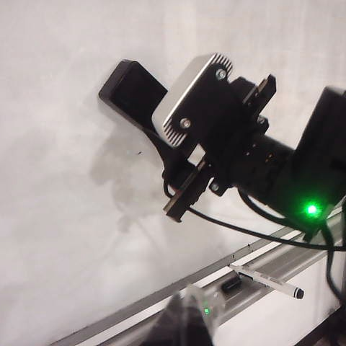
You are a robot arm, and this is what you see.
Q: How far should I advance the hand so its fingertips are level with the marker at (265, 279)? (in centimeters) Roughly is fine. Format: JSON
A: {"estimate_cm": 30}
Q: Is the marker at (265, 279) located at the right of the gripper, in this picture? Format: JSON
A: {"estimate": true}
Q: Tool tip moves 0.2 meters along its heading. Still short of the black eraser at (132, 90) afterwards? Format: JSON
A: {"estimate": true}
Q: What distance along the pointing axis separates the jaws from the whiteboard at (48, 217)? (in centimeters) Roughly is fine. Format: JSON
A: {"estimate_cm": 21}
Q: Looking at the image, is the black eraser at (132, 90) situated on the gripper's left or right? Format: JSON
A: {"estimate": "left"}
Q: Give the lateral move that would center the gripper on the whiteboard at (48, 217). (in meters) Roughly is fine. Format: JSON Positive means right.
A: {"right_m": -0.17}
